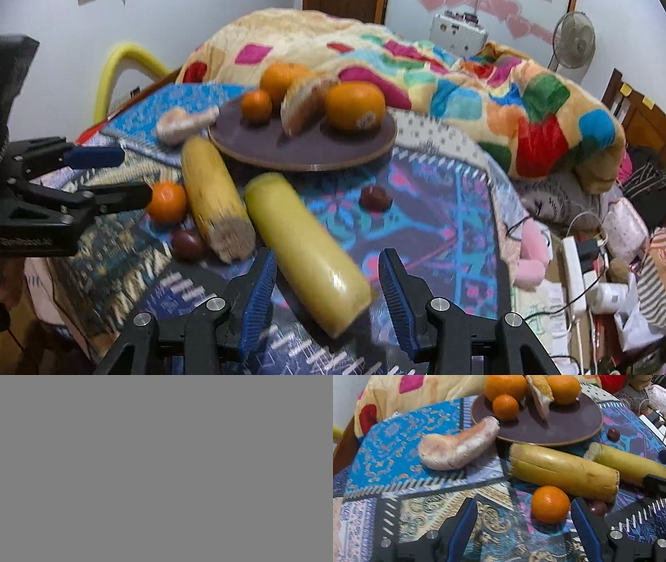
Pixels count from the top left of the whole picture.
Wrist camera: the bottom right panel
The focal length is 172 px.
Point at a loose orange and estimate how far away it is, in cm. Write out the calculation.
Pixel: (550, 504)
Endpoints: (546, 523), (553, 486)
Span in the image = √((553 − 546)² + (523 − 486)²) = 38 px
True span ≈ 3.1 cm
Depth = focal length × true span ÷ span in the image = 172 × 3.1 ÷ 38 = 14.0 cm
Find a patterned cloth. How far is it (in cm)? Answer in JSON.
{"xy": [418, 432], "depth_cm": 22.6}
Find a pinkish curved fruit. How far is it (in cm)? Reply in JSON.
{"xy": [457, 451], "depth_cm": 16.4}
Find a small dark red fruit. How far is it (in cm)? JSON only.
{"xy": [598, 507], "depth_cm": 13.8}
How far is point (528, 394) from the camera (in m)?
0.26
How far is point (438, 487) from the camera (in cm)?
16.3
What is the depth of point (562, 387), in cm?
24.1
